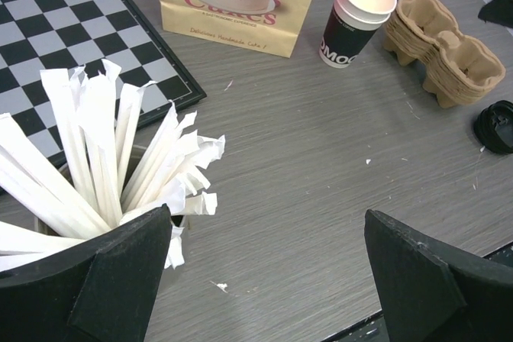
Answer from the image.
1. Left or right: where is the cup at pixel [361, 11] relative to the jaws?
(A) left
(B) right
B
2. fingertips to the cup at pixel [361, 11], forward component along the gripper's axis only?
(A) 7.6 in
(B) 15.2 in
B
